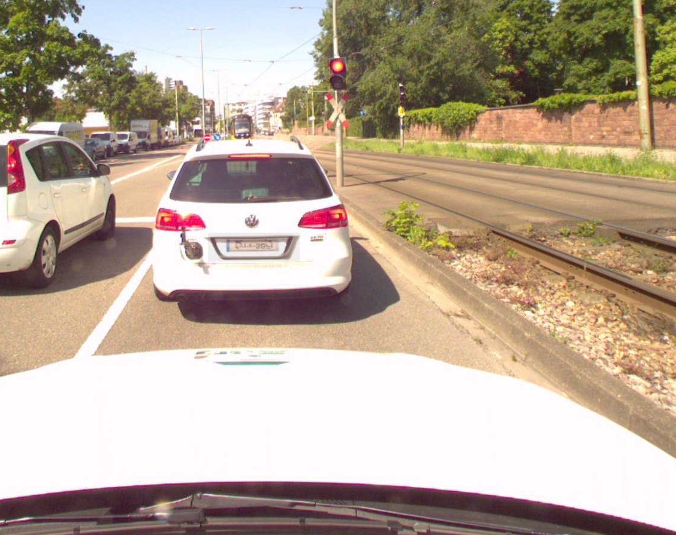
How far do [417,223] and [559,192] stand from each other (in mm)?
4342

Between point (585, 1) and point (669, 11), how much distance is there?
553 inches

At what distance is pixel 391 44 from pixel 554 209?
46701mm

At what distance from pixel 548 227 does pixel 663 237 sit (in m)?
1.44

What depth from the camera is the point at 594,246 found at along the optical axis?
25.8 feet

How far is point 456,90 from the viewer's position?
2116 inches

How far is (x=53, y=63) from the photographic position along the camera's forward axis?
29.2 meters

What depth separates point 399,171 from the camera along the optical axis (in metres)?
17.8

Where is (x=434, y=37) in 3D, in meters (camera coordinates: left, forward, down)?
(-8.36, 49.79, -19.61)

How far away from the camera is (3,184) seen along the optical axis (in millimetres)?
5034

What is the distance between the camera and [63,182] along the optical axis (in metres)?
5.99

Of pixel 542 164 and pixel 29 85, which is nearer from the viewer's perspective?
pixel 542 164

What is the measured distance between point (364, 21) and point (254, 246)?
173ft

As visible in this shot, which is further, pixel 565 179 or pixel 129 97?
pixel 129 97

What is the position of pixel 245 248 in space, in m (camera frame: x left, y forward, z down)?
(0.76, 4.73, -0.15)

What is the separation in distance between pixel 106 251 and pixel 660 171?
11.6 meters

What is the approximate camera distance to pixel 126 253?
7123 mm

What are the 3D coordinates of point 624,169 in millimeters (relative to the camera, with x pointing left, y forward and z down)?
(-6390, 14484, -2340)

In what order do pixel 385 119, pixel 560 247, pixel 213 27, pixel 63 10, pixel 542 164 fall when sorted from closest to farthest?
pixel 560 247, pixel 542 164, pixel 63 10, pixel 213 27, pixel 385 119

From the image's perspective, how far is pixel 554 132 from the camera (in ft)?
94.5

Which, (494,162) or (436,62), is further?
(436,62)

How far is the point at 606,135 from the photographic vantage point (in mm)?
25053

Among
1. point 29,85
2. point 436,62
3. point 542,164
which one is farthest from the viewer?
point 436,62
